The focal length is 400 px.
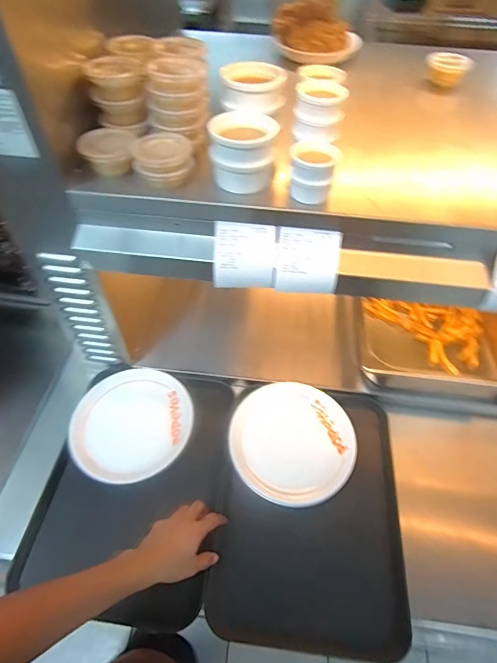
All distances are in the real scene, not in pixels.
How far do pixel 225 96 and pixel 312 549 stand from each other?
0.686m

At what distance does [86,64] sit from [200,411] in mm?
584

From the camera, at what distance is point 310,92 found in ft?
1.503

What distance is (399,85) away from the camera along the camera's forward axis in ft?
2.425

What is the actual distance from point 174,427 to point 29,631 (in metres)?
0.374

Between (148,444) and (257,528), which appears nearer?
(257,528)

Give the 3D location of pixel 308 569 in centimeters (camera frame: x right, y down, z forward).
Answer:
(9.4, 37.1, 65.0)

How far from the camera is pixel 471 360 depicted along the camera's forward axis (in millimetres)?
834

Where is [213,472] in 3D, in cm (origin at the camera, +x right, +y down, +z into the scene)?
(-6.0, 24.3, 70.8)

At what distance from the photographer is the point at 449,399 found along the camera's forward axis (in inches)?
31.98

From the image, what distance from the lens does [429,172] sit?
0.556 metres

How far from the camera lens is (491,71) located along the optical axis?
2.442ft

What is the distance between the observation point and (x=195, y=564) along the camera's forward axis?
58.1cm

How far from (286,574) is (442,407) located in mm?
468

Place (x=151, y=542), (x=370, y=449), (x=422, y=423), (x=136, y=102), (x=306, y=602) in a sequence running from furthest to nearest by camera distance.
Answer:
(x=422, y=423) > (x=370, y=449) > (x=306, y=602) > (x=151, y=542) > (x=136, y=102)

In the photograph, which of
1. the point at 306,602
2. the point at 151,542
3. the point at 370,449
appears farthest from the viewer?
the point at 370,449

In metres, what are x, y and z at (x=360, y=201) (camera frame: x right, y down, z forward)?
(0.150, -0.173, 0.521)

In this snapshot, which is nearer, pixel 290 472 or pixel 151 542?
pixel 151 542

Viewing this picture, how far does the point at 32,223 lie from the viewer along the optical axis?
1.968ft

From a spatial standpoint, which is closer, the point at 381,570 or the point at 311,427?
the point at 381,570

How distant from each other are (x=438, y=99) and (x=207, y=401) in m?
0.723

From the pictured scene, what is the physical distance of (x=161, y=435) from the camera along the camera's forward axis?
0.760 metres

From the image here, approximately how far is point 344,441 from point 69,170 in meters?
0.621
